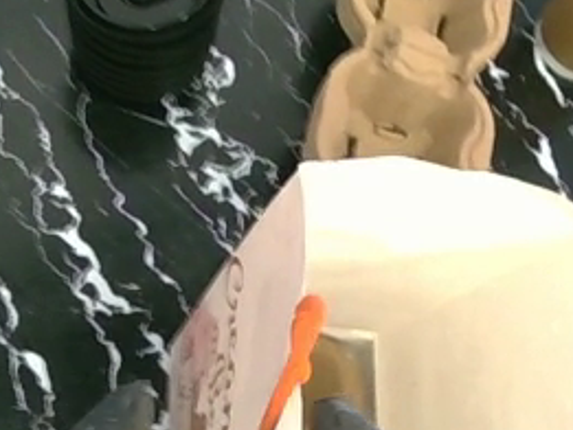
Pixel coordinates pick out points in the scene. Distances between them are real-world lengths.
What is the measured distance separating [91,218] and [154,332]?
0.080m

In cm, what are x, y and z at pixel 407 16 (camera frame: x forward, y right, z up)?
(59.3, 8.0, 13.2)

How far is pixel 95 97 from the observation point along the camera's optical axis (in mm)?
547

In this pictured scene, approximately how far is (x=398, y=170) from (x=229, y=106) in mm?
311

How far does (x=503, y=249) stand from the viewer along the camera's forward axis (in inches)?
12.10

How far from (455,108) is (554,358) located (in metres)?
0.271

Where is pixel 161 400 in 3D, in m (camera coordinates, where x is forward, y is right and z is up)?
(0.491, -0.073, -0.109)

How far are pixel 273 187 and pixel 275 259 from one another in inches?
11.38

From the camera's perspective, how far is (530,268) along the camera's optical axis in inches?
12.18

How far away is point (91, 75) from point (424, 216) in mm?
304

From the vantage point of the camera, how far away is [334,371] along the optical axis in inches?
17.36

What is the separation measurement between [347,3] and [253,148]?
107 millimetres

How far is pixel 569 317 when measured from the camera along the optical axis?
295mm

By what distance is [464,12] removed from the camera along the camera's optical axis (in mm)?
583

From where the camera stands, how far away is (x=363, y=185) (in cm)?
27.0

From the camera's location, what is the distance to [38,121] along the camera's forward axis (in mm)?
532

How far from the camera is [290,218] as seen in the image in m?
0.261

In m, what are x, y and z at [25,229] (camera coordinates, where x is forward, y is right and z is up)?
(0.507, -0.156, -0.009)
